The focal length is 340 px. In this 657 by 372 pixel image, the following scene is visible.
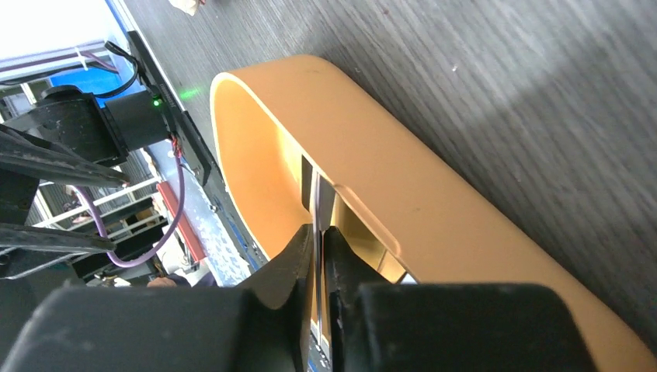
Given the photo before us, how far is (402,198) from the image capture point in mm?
94

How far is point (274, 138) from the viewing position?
0.184 meters

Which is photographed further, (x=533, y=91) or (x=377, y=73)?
(x=377, y=73)

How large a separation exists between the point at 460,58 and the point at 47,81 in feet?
2.597

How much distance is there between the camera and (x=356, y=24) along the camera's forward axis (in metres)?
0.119

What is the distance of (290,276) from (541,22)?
3.31 inches

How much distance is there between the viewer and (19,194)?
0.181m

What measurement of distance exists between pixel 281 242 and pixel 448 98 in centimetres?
12.0

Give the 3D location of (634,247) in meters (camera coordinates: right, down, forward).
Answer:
(0.073, 0.015, 0.080)

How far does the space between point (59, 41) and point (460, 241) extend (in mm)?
783

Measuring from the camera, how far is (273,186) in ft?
0.637

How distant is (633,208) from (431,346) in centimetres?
7.6

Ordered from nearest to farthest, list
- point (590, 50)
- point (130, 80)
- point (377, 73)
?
point (590, 50)
point (377, 73)
point (130, 80)

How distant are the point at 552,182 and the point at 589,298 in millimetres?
32

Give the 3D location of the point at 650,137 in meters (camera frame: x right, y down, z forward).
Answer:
(0.066, -0.010, 0.069)

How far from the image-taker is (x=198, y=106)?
327 mm

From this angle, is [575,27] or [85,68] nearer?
[575,27]

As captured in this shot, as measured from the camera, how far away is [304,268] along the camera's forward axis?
0.311 ft

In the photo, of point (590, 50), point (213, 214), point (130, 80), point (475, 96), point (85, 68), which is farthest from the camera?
point (85, 68)

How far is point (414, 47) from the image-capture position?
0.105 metres

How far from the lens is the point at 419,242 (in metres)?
0.085

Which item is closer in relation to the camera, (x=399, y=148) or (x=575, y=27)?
(x=575, y=27)

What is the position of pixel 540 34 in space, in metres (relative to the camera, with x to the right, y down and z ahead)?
(0.048, -0.034, 0.077)
